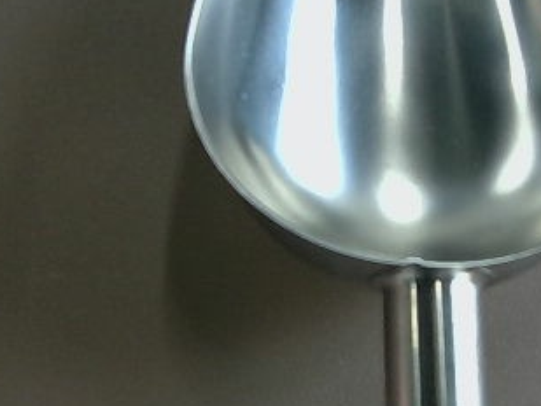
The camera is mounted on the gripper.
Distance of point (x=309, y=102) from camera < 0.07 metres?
no
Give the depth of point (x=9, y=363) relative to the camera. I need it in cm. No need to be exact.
It's 20 centimetres away.
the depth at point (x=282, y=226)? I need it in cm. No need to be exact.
I'd say 17 centimetres.
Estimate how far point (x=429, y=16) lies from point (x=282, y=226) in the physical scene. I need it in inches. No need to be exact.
About 3 inches apart.
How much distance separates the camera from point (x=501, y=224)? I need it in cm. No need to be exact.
It's 18 centimetres away.
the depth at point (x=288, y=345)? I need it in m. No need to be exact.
It's 0.19 metres away.
